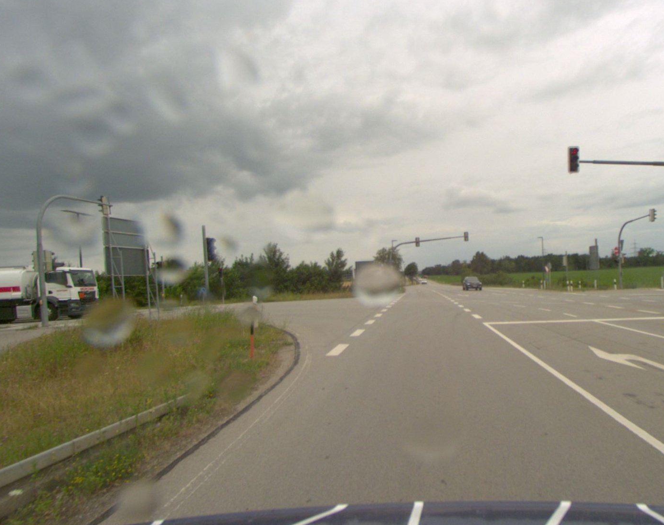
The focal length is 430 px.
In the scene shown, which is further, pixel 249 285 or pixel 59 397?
pixel 249 285

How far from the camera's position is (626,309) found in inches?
660

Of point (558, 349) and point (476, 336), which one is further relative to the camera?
point (476, 336)

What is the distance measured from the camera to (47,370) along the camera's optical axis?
29.1 feet

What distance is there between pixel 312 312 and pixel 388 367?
14585 millimetres

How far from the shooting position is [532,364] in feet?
24.0

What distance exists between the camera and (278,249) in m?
55.9

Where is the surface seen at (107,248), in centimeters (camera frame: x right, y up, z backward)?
(-725, 42, -1656)

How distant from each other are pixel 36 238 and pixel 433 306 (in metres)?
18.3

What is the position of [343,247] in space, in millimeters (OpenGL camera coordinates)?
(2186, 1860, -58529)

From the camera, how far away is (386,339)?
11.5 m

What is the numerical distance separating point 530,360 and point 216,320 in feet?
30.0

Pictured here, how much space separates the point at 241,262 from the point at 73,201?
2828 centimetres

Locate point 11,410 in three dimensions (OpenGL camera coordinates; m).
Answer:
(-4.12, -2.00, -6.69)

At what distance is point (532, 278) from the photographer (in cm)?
6064

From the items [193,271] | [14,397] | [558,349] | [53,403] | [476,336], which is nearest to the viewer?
[53,403]

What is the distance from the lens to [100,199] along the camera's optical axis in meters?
26.6

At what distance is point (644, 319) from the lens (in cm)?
1299

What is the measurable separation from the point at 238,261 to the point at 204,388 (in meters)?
45.3

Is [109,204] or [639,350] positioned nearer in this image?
[639,350]

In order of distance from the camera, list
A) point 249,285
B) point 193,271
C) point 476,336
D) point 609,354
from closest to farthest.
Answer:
point 609,354 < point 476,336 < point 193,271 < point 249,285

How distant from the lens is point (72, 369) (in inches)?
341

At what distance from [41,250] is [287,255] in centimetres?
3387
